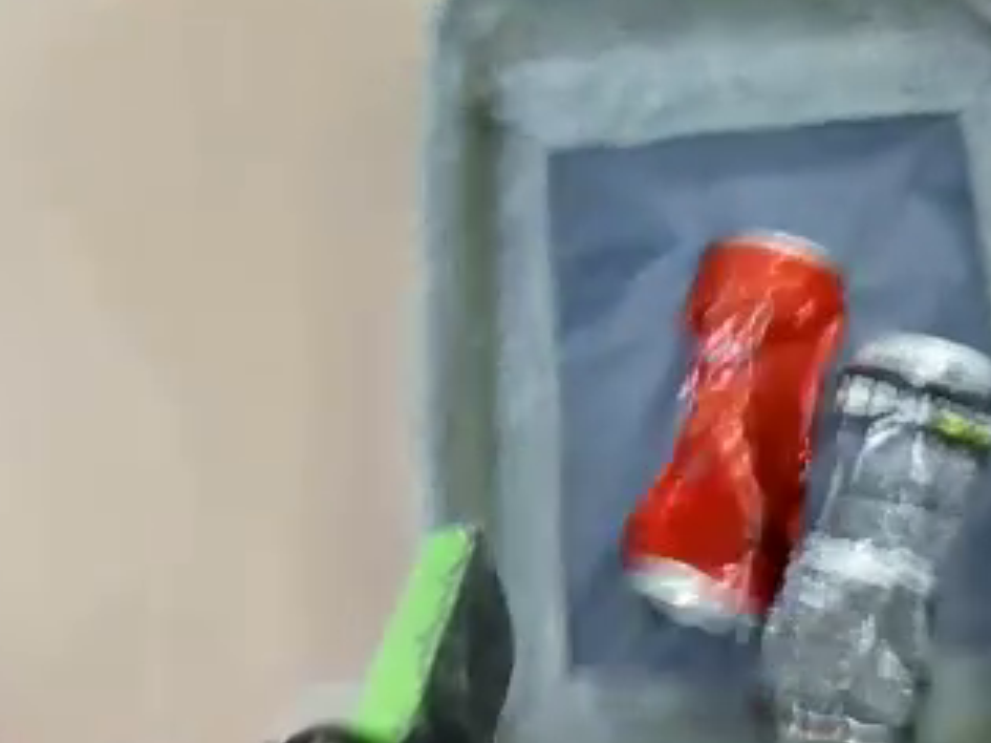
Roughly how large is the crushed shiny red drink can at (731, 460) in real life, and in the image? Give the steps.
Physical span ≈ 13.1 cm
Endpoints: (688, 620), (792, 238)
Span in the image = √((792 − 688)² + (620 − 238)²) = 396 px
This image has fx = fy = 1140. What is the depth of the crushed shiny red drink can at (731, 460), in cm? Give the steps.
Distance from the camera = focal length × physical span ÷ span in the image = 1140 × 13.1 ÷ 396 = 37.7 cm
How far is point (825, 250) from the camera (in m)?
0.42
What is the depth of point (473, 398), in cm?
40.1
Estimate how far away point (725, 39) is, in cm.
43.0
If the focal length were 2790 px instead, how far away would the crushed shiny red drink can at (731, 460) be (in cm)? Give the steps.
Distance from the camera = focal length × physical span ÷ span in the image = 2790 × 13.1 ÷ 396 = 92.3 cm
